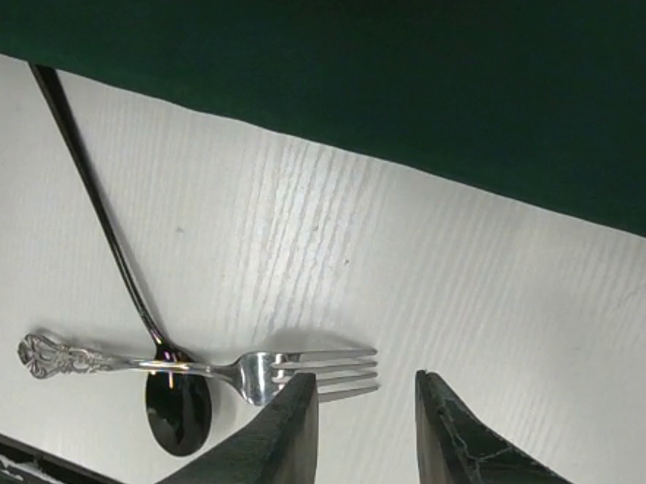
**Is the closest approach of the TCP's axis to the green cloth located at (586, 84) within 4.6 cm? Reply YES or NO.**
NO

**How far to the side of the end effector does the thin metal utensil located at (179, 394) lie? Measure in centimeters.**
Centering the tool tip on the thin metal utensil located at (179, 394) calls for a sideways translation of 9 cm left.

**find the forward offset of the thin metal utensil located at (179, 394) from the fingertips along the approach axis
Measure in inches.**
Along the tool axis, the thin metal utensil located at (179, 394) sits beyond the tool tip by 3 in.

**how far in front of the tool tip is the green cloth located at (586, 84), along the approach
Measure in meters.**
Projected onto the approach axis, the distance from the fingertips to the green cloth located at (586, 84) comes to 0.14 m.

